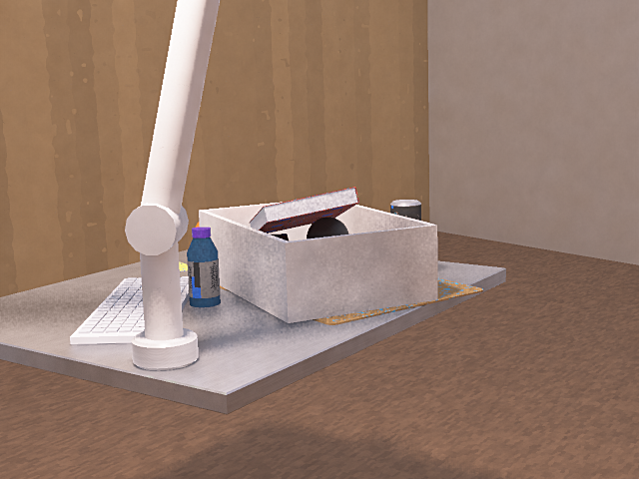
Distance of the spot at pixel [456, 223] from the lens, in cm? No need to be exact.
~594 centimetres
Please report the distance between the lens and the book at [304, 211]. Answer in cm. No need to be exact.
~153 centimetres
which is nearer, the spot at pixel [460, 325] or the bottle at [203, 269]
The bottle at [203, 269]
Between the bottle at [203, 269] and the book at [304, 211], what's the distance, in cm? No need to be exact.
~18 centimetres
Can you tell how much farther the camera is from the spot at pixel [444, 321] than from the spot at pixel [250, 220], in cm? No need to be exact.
~224 centimetres
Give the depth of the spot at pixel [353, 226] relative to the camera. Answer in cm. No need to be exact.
~174 centimetres
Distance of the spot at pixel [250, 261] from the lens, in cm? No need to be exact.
~153 centimetres
